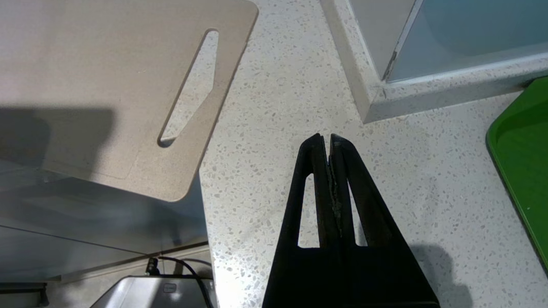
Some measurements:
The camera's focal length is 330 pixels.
distance from camera to the board near (x=84, y=73) (cm): 36.0
distance camera to the spot at (x=112, y=134) (cm): 33.1
Distance (the spot at (x=469, y=30), the board near (x=84, y=73)) (cm): 36.1
the spot at (x=156, y=64)–the spot at (x=104, y=150) distance (cm): 10.3
